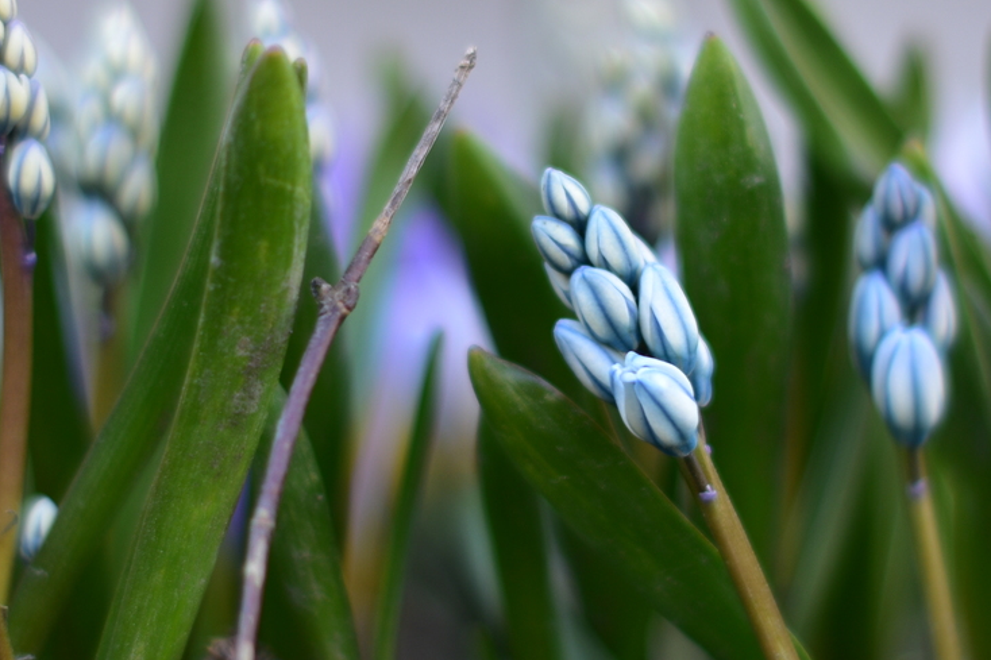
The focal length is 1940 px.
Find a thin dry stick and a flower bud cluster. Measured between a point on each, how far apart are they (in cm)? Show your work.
Thin dry stick: at (268, 529), depth: about 20.5 cm
Flower bud cluster: at (623, 317), depth: about 21.8 cm
Difference across the image: about 4.4 cm
Depth difference = 21.8 - 20.5 = 1.3 cm
Distance = sqrt(difference across the image^2 + depth difference^2) = sqrt(4.4^2 + 1.3^2) = 4.6 cm
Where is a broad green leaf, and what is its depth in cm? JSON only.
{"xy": [196, 471], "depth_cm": 21.9}
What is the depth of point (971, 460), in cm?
26.8
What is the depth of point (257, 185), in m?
0.21
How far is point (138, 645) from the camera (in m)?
0.22
